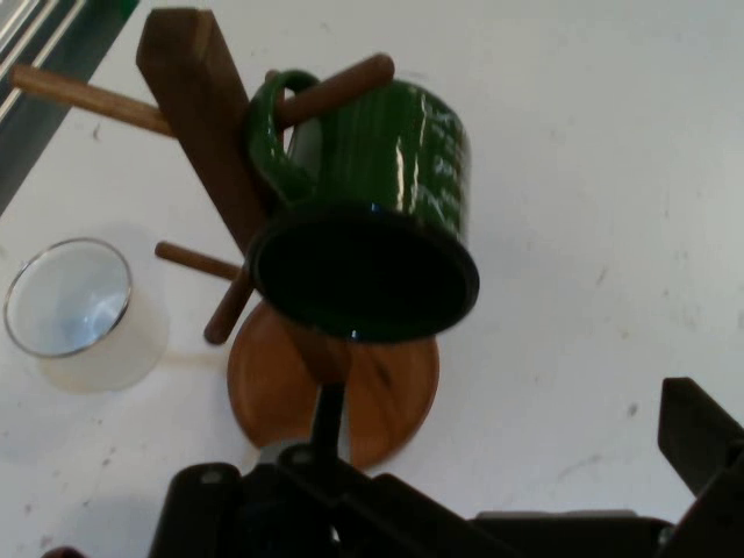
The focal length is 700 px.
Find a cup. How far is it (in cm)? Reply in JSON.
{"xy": [91, 326], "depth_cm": 53.9}
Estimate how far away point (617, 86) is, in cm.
58.8
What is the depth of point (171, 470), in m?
0.483
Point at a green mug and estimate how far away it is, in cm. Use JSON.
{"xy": [363, 258], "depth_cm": 30.1}
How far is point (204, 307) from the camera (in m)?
0.540
